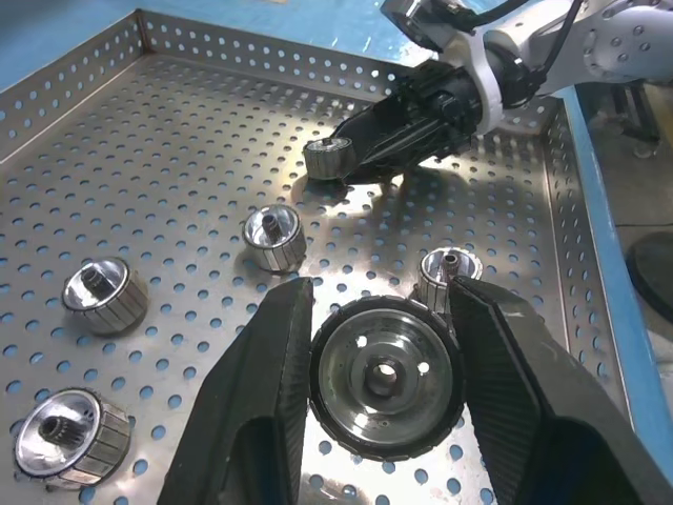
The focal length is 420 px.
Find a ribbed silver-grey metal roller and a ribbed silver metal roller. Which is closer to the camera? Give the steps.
Ribbed silver-grey metal roller: pixel (328, 157), depth ≈ 28.8 cm
Ribbed silver metal roller: pixel (74, 439), depth ≈ 16.1 cm
Depths: 16.1 < 28.8
Closer to the camera: ribbed silver metal roller
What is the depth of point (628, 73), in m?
0.275
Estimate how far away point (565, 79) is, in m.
0.298
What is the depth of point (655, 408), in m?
0.216
